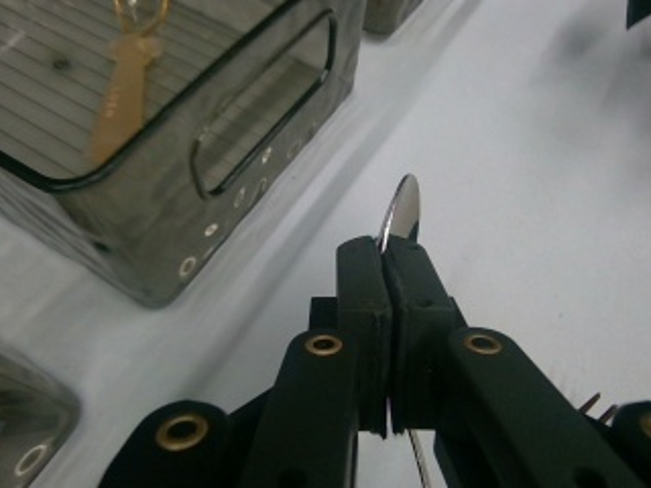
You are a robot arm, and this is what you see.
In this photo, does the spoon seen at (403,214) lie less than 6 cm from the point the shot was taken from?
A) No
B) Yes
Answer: A
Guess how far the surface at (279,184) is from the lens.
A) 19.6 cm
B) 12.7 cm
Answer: A
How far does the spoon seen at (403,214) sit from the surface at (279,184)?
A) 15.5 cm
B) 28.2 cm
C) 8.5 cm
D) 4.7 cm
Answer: C
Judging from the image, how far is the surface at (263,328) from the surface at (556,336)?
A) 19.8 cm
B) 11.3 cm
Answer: B
